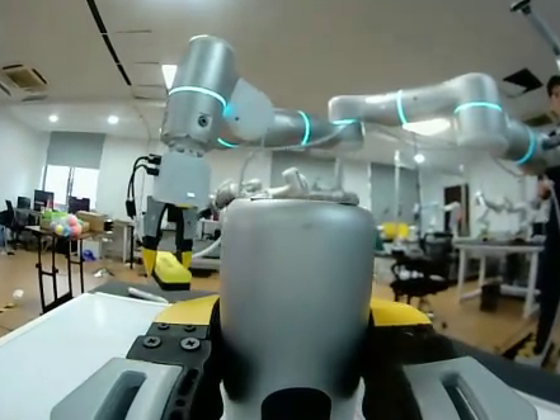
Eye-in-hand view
distance camera the probe located at (293, 292) Approximately 0.07m.
From the camera, how far is the point at (158, 17)? I'd say 1.75m.
The point at (147, 59) and the point at (372, 201): how much farther off is the second one? Roughly 2.63m.
Tell me the distance between the camera and the point at (492, 320). Close to 1.88m.
Tell me how far into the scene the point at (281, 17) sits, measured from the camera. It's about 1.86m away.
From the camera, how far is the point at (131, 333)? 0.34m.
What's the distance from my viewpoint to the point at (127, 163)? It's about 4.34m away.
The point at (372, 201) and the probe located at (293, 292): distance? That's roughly 5.28m.
